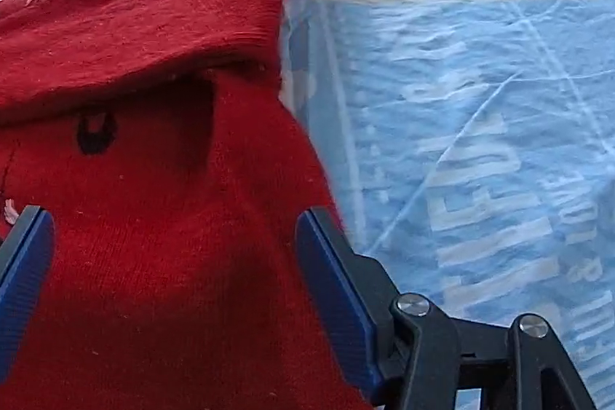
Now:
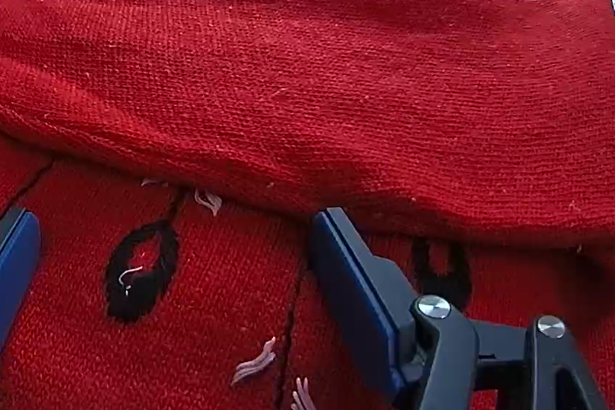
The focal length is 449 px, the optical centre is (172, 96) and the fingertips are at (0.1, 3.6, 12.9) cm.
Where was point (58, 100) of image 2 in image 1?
out of view
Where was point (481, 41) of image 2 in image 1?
out of view
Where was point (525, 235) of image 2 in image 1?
[130, 82]
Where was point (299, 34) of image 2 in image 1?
[34, 35]
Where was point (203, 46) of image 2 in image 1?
out of view
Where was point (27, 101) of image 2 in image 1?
out of view
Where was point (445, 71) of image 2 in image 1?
[118, 17]
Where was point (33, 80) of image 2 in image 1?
out of view
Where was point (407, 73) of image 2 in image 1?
[92, 29]
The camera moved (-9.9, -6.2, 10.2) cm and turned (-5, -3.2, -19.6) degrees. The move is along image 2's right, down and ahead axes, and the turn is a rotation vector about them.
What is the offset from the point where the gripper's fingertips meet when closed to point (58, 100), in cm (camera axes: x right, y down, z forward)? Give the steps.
In image 1: out of view, so can't triangulate
Depth ≈ 13.8 cm
Right of the camera = (x - centre x) × depth / focal length = (58 - 172) × 13.8 / 449 = -3.5 cm
Down from the camera = (y - centre y) × depth / focal length = (100 - 96) × 13.8 / 449 = 0.1 cm
From the fingertips = (right, down, depth) - fingertips = (-3.5, 0.1, 13.8) - (0.1, 3.6, 12.9) = (-3.6, -3.5, 0.9) cm
Would closing now pinch that exact spot? no
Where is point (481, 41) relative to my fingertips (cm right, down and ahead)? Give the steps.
In image 1: out of view, so can't triangulate
Depth ≈ 15.6 cm
Right of the camera ≈ 13.1 cm
Down from the camera ≈ -2.3 cm
From the fingertips = (right, down, depth) - fingertips = (13.1, -2.3, 15.6) - (0.1, 3.6, 12.9) = (13.0, -5.9, 2.7) cm
Would closing now pinch that exact spot? no
